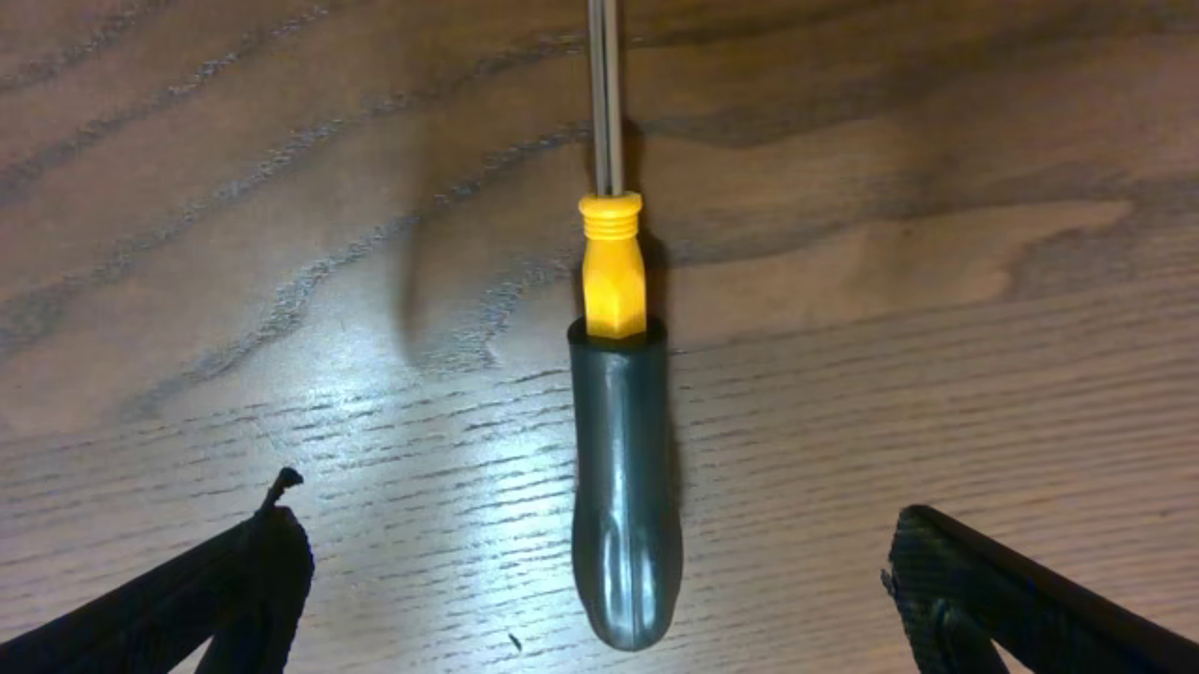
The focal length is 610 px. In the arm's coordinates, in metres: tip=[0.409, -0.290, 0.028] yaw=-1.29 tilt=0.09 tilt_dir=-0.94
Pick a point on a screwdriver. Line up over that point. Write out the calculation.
Screwdriver: pixel (626, 536)
Where the gripper would land: (584, 474)
Gap right in the picture ≈ 0.008 m
Gap up in the picture ≈ -0.013 m
Picture right, in the arm's axes = (cos(yaw), sin(yaw)) = (cos(-1.29), sin(-1.29)) = (0.277, -0.961)
Picture up, in the arm's axes = (-sin(yaw), cos(yaw)) = (0.961, 0.277)
Move = gap right × picture right + gap up × picture up = 0.008 × (0.277, -0.961) + (-0.013) × (0.961, 0.277) = (-0.010, -0.011) m
New position = tip + move = (0.409, -0.290) + (-0.010, -0.011) = (0.399, -0.301) m
Length of the move = √((-0.010)² + (-0.011)²) = 0.015 m
Lined up before the move (within 0.02 m)? 0.015 < 0.02, so yes
